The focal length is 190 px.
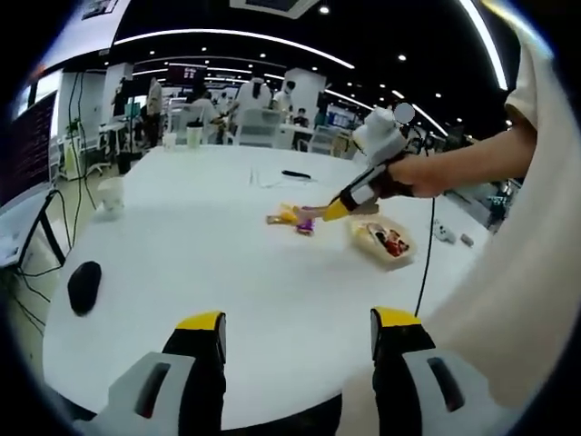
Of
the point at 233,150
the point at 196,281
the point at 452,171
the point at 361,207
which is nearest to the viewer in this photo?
the point at 452,171

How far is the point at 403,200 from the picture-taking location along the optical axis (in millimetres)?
883

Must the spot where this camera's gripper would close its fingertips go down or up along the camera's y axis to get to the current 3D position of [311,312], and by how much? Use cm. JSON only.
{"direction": "down", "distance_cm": 8.5}

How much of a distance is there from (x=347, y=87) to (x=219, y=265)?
6447mm

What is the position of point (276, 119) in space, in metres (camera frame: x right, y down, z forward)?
(-0.190, -1.077, 1.814)

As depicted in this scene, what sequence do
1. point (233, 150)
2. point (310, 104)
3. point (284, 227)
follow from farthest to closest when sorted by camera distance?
point (310, 104) > point (233, 150) > point (284, 227)

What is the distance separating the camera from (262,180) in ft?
2.156

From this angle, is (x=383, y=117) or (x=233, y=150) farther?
(x=233, y=150)

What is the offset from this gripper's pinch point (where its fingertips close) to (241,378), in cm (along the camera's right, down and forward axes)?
(-5.8, 12.9, 3.9)

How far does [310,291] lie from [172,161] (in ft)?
2.443

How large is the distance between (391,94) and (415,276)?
5.946m

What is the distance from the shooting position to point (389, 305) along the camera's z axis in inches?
11.88

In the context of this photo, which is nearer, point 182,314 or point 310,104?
point 182,314

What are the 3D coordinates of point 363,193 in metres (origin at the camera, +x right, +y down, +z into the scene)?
(0.102, -0.044, 0.272)

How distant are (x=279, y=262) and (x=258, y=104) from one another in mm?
2341

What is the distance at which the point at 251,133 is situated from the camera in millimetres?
1798

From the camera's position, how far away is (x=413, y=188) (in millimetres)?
264

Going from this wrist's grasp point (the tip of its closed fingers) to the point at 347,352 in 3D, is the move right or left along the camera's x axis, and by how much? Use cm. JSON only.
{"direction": "right", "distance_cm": 7.6}

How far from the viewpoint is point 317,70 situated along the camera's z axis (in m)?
4.546

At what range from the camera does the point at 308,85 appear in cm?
491.3

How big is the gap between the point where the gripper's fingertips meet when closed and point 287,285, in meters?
0.188

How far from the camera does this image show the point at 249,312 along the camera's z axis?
0.246 meters

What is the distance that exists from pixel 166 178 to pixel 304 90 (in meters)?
6.051

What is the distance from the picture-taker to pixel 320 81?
481.1 cm

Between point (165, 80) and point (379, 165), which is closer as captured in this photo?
point (379, 165)

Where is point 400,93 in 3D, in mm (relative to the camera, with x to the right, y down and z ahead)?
(2991, -3638, 3915)

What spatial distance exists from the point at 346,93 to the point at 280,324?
648.5cm
